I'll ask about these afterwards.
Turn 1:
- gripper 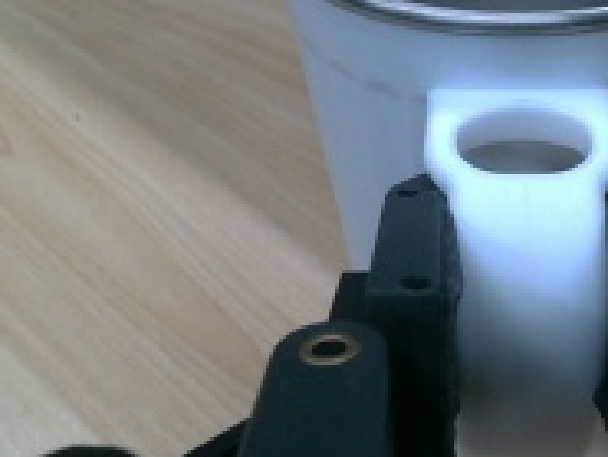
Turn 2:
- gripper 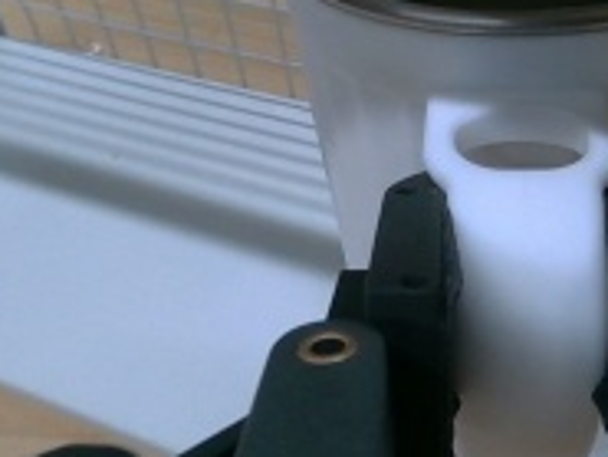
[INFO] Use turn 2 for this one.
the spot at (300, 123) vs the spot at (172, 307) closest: the spot at (172, 307)
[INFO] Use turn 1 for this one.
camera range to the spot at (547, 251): 78mm
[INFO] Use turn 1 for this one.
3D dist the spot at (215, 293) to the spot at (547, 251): 161mm
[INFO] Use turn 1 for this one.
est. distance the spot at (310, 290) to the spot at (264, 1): 143mm
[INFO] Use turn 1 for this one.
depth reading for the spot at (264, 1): 306mm
